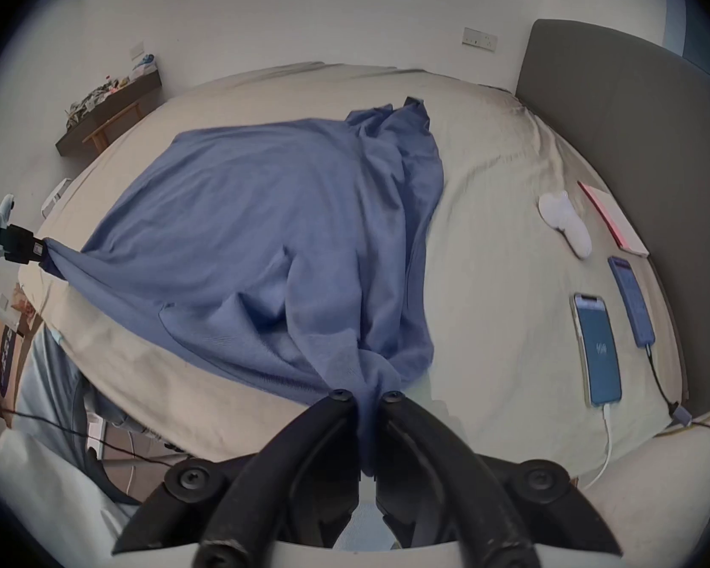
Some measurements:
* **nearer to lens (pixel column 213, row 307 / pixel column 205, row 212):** pixel column 213, row 307
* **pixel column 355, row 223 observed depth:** 262 millimetres
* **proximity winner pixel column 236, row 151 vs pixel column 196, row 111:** pixel column 236, row 151
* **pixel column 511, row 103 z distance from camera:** 713 millimetres
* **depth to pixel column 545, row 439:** 153 millimetres
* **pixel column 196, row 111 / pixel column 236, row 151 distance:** 588 millimetres
